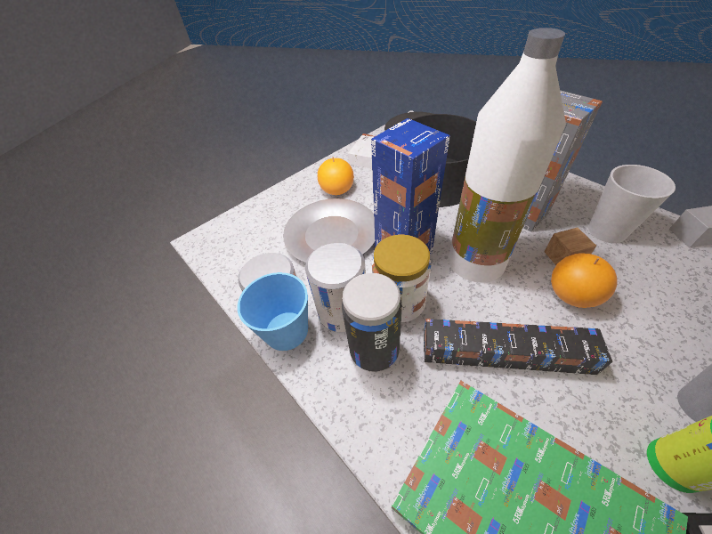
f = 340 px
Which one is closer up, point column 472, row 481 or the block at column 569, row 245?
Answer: point column 472, row 481
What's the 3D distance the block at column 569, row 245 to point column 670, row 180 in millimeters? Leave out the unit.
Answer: 164
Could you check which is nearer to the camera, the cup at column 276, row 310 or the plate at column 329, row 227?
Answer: cup
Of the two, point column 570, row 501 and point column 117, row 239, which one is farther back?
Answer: point column 117, row 239
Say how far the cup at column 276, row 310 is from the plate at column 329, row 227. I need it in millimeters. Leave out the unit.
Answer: 192
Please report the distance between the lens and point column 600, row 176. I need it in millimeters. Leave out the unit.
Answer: 1938
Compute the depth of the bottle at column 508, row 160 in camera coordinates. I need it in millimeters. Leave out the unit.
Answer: 357
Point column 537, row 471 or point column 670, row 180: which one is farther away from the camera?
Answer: point column 670, row 180
